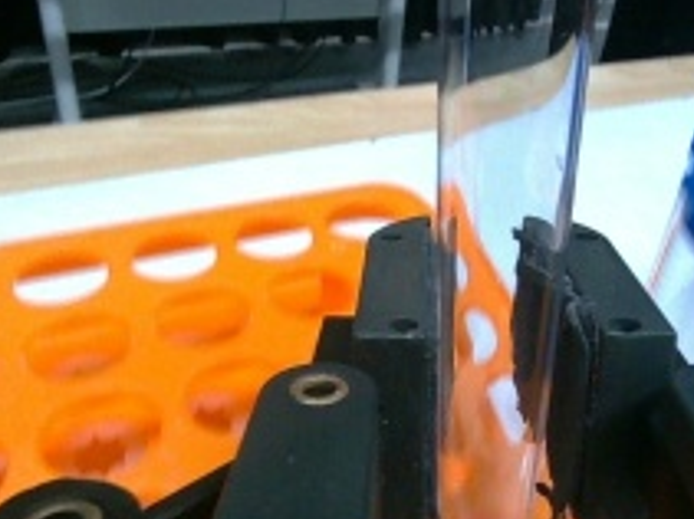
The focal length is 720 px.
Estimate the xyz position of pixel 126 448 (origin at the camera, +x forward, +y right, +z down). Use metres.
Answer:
(0.118, -0.035, 0.030)

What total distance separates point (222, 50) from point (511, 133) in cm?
220.3

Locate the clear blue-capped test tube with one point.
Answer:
[508, 192]

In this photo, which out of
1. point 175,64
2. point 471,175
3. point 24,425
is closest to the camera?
point 471,175

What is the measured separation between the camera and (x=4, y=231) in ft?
0.807

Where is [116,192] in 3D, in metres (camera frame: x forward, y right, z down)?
(0.271, -0.084, -0.025)

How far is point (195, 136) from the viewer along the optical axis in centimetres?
35.6

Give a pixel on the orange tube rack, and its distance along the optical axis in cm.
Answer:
(47, 356), 13.3 cm

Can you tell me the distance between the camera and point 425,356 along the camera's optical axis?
7.3 centimetres

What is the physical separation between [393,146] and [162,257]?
171 mm

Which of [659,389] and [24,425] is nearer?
[659,389]

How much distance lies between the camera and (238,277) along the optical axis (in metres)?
0.153

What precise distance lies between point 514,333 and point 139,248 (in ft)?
0.365

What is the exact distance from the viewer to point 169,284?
5.90 inches

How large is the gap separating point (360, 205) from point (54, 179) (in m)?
0.184

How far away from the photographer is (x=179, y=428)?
0.119 metres

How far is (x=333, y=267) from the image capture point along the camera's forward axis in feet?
0.517

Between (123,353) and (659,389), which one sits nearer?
(659,389)

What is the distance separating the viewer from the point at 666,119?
0.362 meters
